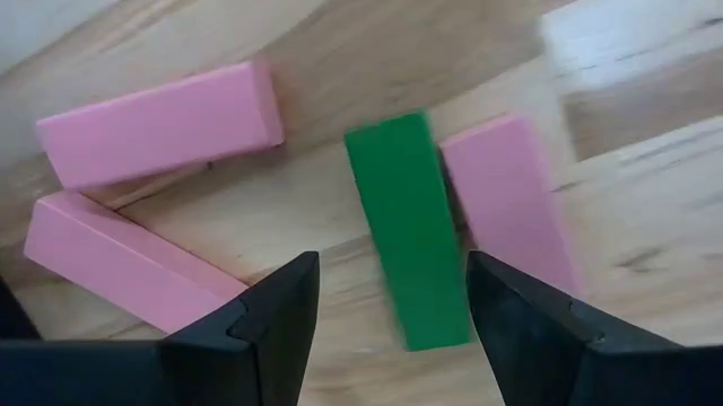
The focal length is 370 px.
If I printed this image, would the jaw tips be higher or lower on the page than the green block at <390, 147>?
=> lower
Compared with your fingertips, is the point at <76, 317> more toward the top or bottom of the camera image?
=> bottom
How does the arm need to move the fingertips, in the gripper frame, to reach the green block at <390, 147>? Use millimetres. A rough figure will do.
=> left 2, up 35 and forward 11
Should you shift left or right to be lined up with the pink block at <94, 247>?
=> left
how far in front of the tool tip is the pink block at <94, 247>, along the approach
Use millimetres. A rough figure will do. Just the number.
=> 18
